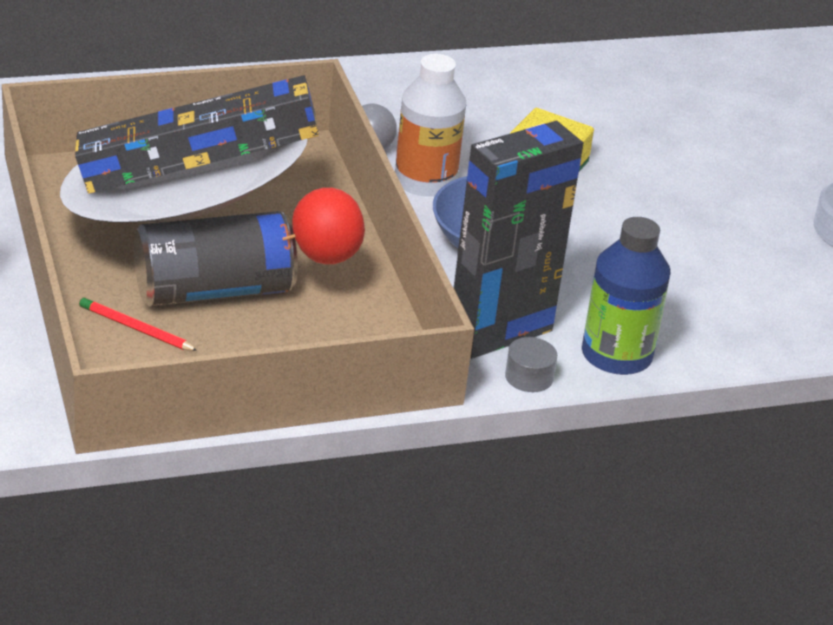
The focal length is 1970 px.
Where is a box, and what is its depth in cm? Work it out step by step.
Location: (196, 134)
Edge pixels: (77, 164), (312, 105)
Size in pixels = √((312 − 77)² + (164 − 105)²) = 242 px
Actual size ≈ 19.6 cm
Depth = focal length × actual size / size in pixels = 1970 × 19.6 / 242 = 159.6 cm
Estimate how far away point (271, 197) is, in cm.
172.5
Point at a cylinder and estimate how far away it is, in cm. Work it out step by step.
Location: (531, 365)
Edge pixels: (526, 391), (535, 338)
Size in pixels = √((535 − 526)² + (391 − 338)²) = 54 px
Actual size ≈ 4.5 cm
Depth = focal length × actual size / size in pixels = 1970 × 4.5 / 54 = 164.2 cm
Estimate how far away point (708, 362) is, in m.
1.599
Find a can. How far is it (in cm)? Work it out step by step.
Location: (214, 258)
Edge pixels: (135, 266), (296, 249)
Size in pixels = √((296 − 135)² + (266 − 249)²) = 162 px
Actual size ≈ 12.8 cm
Depth = focal length × actual size / size in pixels = 1970 × 12.8 / 162 = 155.7 cm
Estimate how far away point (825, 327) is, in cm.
165.0
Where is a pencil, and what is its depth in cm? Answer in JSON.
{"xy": [135, 324], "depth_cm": 155.7}
